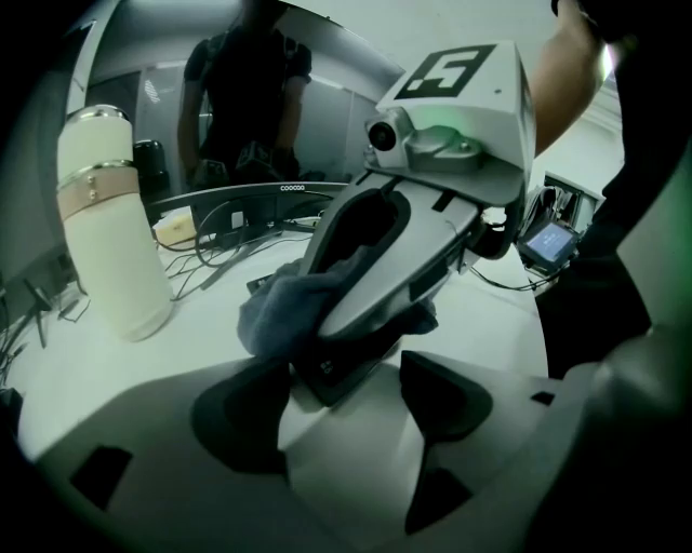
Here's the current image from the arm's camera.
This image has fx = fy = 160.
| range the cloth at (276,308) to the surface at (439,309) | 17cm. |
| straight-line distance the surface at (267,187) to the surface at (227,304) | 19cm. |
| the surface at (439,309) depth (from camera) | 17cm. |
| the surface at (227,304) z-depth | 15cm. |
